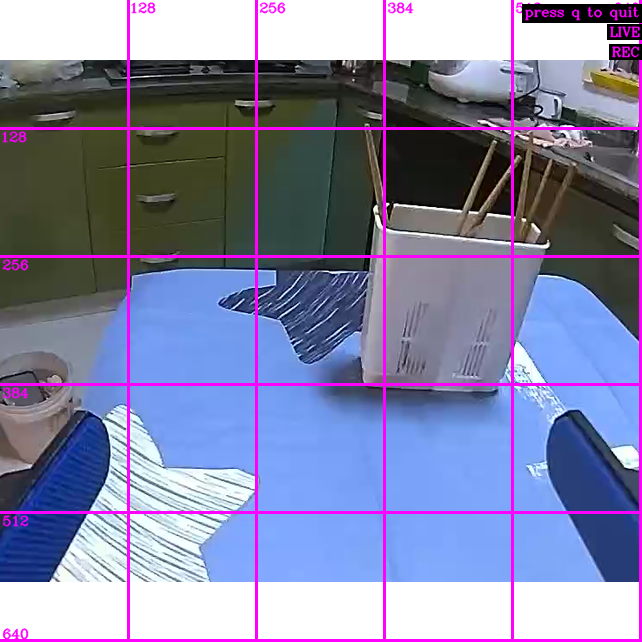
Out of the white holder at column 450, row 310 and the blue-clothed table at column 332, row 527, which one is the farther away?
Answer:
white holder
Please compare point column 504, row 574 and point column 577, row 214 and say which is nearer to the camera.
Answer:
point column 504, row 574
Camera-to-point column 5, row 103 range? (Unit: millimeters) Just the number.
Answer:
1274
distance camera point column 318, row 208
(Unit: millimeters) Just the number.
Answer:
1987
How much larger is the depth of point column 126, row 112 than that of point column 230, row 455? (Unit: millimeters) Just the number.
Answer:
1057
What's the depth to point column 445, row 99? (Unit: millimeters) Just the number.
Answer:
1569
